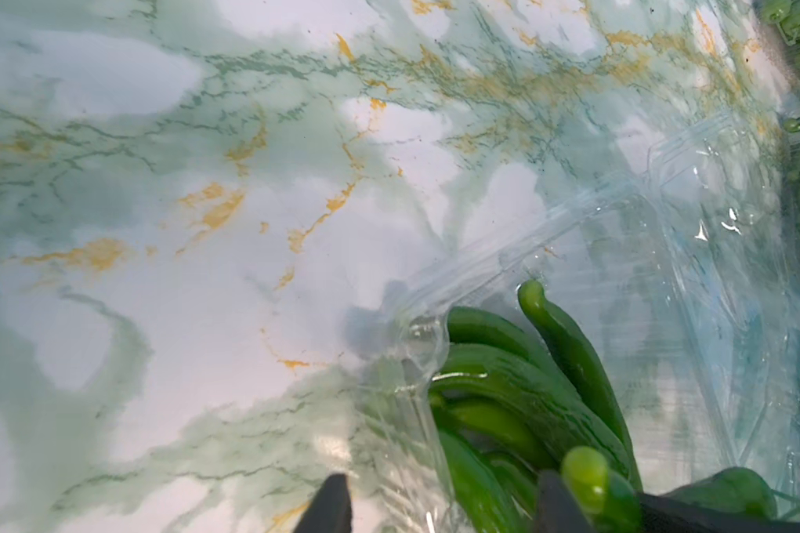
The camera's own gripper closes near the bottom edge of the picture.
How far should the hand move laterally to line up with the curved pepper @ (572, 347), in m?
right by 0.056 metres
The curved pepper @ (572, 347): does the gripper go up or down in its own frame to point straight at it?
down
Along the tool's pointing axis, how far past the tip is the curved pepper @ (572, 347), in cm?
10.2 centimetres
